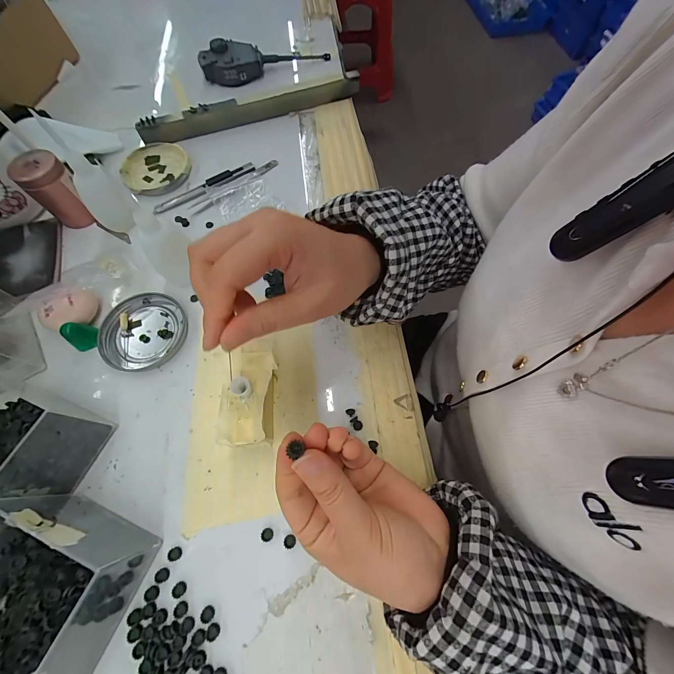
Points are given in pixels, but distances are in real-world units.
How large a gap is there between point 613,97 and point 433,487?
0.859 feet

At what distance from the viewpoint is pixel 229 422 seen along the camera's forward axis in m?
0.229

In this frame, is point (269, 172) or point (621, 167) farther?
point (269, 172)

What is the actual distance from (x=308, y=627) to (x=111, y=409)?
0.232 meters

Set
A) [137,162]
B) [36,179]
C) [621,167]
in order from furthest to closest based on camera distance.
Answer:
[137,162] > [36,179] > [621,167]

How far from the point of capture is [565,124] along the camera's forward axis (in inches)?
7.56

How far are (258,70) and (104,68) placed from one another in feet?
1.300

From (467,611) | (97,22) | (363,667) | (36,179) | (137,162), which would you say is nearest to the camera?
(467,611)

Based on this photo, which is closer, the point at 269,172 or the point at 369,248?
the point at 369,248

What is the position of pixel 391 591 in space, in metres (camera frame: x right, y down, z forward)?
(0.029, 0.135, 0.160)

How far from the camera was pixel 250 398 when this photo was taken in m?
0.238

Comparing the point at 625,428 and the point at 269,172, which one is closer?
the point at 625,428

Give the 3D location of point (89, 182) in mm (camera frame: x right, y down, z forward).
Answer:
(-242, -151, 294)

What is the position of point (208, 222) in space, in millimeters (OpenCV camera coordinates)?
(-147, -130, 345)

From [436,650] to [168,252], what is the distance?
32.9 cm

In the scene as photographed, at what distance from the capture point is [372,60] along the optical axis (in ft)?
6.854

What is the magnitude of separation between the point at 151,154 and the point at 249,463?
1.320ft

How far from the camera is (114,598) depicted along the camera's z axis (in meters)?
0.214

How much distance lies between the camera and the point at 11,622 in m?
0.202

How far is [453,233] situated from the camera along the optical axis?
28.1 centimetres

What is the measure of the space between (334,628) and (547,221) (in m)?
0.312

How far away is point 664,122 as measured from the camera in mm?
152

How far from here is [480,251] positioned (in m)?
0.312
